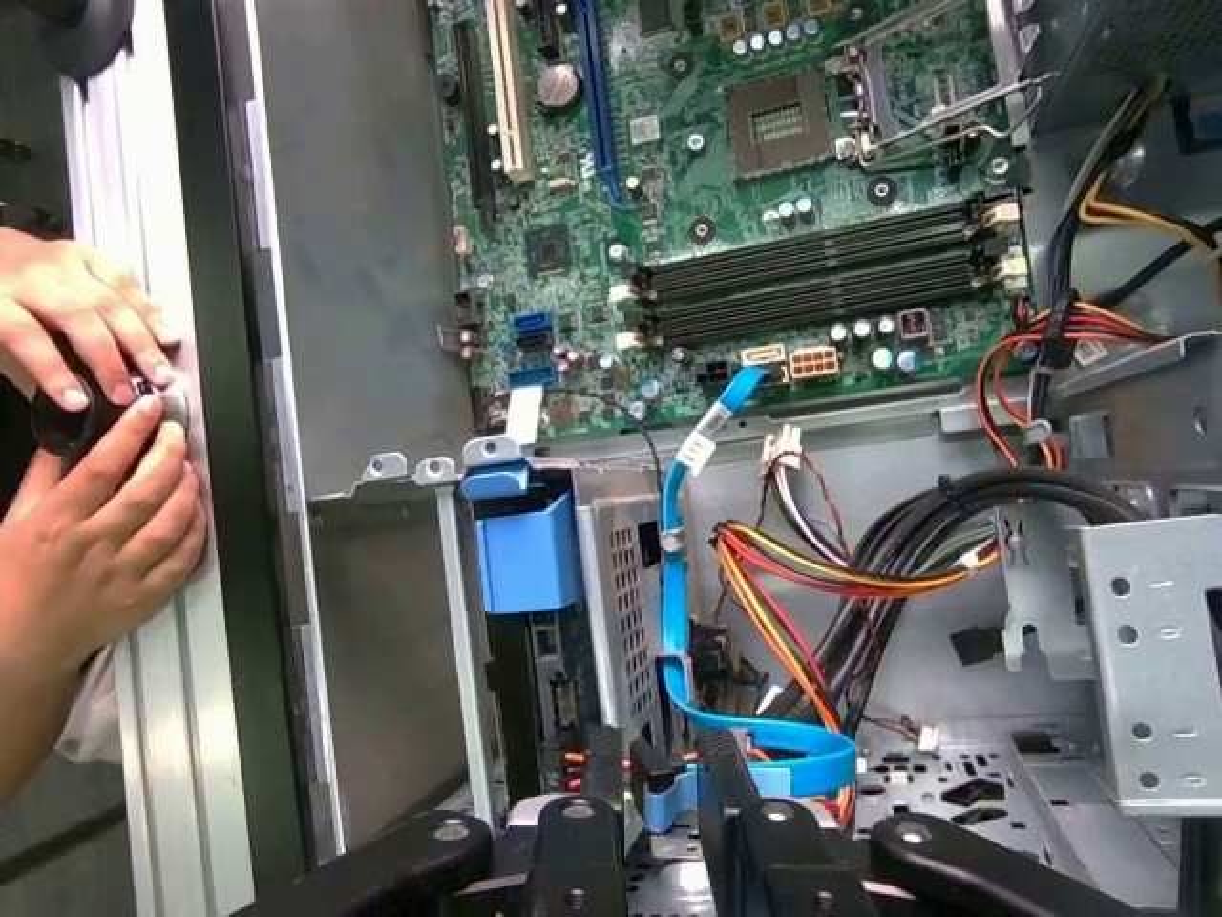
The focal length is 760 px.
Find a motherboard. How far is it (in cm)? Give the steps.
Position in the image: (707, 190)
Endpoints: (453, 220), (1019, 200)
Size in pixels = √((1019 - 453)² + (220 - 200)²) = 566 px
Actual size ≈ 24.5 cm
Distance = focal length × actual size / size in pixels = 760 × 24.5 / 566 = 32.9 cm
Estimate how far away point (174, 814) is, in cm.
43.9
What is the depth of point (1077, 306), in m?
0.257
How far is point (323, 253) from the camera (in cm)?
27.8
